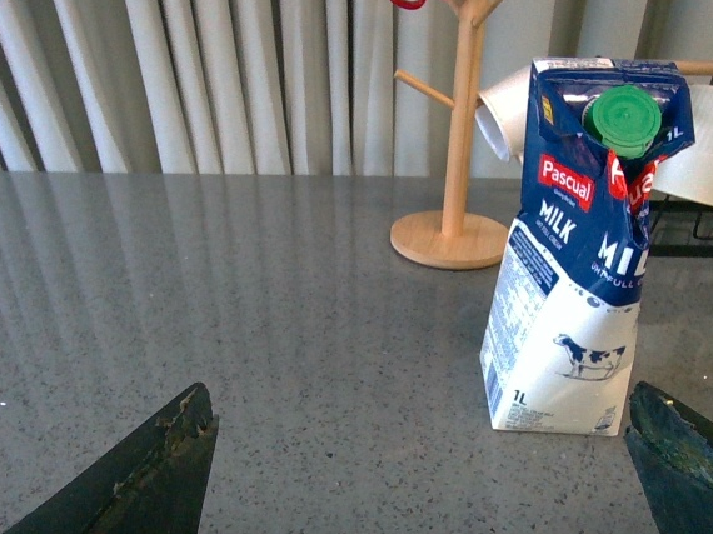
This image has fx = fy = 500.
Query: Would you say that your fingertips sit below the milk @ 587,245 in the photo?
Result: yes
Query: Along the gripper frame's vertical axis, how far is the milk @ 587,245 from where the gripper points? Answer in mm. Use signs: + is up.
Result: -28
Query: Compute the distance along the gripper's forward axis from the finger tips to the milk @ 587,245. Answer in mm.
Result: 127
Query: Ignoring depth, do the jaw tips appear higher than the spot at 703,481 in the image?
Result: yes
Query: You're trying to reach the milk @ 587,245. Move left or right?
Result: right
